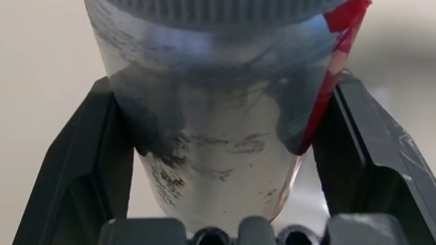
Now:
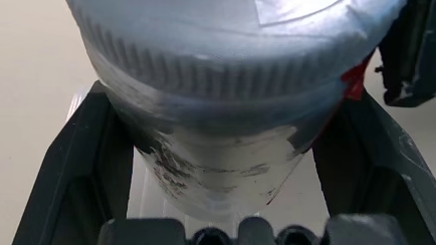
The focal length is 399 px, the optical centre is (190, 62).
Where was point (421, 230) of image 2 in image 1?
on the gripper
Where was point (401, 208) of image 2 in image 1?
on the gripper
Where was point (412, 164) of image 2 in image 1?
on the gripper
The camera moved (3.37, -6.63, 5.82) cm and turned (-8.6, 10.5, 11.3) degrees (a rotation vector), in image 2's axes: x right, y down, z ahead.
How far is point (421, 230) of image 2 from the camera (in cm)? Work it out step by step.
Same point in image 1: it moves with the camera, so can't triangulate
Estimated depth ≈ 6.7 cm
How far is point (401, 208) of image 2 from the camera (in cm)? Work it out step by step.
Same point in image 1: it moves with the camera, so can't triangulate
Estimated depth ≈ 7.3 cm
